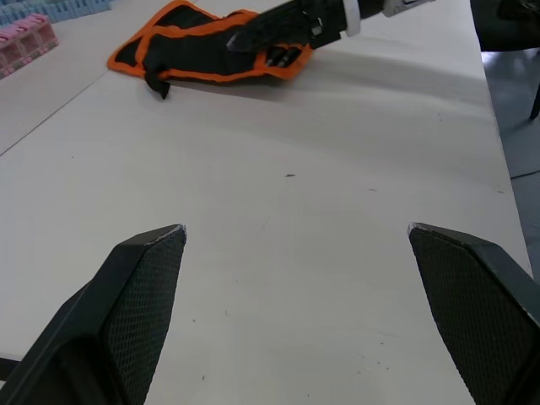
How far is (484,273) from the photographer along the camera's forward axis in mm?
67

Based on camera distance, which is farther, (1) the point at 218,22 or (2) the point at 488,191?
(1) the point at 218,22

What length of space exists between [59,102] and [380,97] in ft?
1.064

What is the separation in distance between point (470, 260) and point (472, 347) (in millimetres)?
19

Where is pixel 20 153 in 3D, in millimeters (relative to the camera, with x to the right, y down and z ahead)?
(-211, -41, 277)

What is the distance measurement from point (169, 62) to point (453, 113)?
0.938 feet

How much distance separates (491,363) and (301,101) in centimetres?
28.9

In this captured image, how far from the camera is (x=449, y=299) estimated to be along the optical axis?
80 mm

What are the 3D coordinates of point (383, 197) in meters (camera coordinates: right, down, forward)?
(0.082, -0.004, 0.239)

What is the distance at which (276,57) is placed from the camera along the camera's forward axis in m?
0.316

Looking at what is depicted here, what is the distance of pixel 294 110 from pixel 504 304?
274 millimetres

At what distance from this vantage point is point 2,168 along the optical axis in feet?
0.869

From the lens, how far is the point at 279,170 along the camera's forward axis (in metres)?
0.257

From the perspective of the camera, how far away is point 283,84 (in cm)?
34.5

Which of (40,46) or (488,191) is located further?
(40,46)

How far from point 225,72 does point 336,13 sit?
4.48 inches

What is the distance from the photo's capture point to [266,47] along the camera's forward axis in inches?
12.22

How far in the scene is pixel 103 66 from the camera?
1.258 feet

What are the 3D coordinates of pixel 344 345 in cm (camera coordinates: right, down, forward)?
(3.7, 7.2, 16.5)

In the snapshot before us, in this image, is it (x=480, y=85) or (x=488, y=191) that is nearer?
(x=488, y=191)

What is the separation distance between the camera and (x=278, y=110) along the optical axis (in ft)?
1.028
